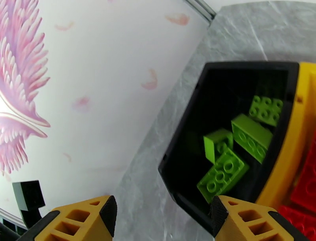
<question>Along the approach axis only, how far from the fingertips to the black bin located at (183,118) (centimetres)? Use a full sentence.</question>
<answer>Along where the gripper points, the separation between its tips and the black bin located at (183,118) is 11 centimetres.</answer>
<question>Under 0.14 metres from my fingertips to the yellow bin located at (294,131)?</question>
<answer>yes</answer>
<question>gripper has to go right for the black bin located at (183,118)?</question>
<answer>yes</answer>
